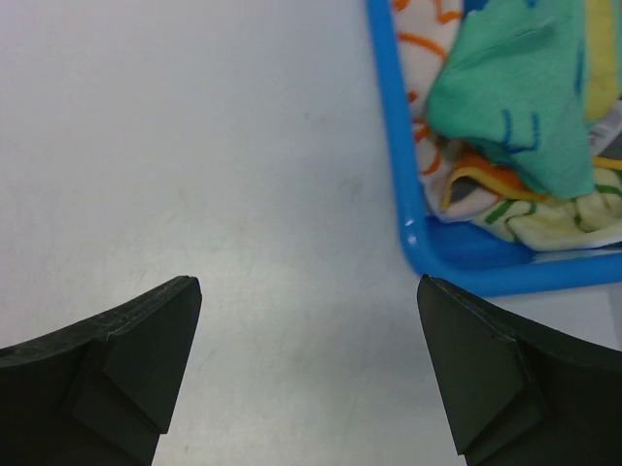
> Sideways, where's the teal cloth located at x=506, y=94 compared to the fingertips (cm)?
About 16.0 centimeters to the right, I think.
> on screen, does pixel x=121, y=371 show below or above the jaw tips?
Pixel x=121, y=371 appears below the jaw tips in the picture.
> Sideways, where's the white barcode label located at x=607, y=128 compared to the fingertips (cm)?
About 27.2 centimeters to the right, I think.
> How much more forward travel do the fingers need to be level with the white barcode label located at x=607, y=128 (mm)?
Looks like 209 millimeters.
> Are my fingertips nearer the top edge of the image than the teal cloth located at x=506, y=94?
No.
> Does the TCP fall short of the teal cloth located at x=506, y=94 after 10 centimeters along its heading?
Yes.
